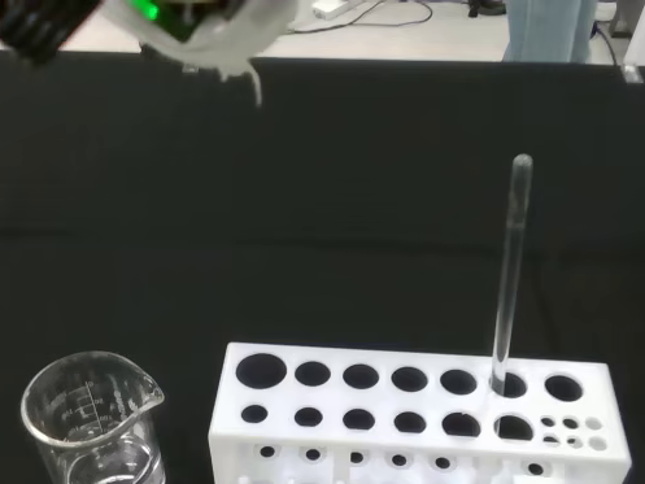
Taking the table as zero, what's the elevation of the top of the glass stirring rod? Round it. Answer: 0.24 m
